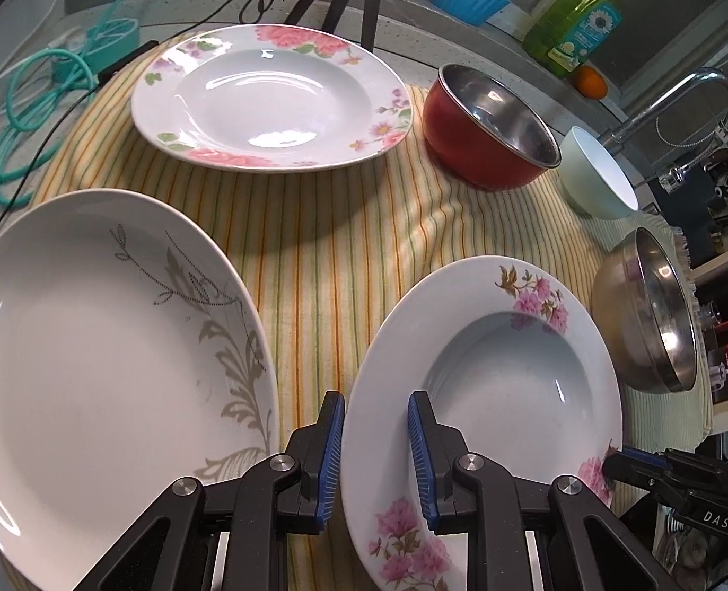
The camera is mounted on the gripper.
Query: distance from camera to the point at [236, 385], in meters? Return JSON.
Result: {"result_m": 0.115}
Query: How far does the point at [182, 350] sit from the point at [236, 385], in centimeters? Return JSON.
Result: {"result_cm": 3.0}
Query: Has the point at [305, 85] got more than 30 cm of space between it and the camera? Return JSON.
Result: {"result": false}
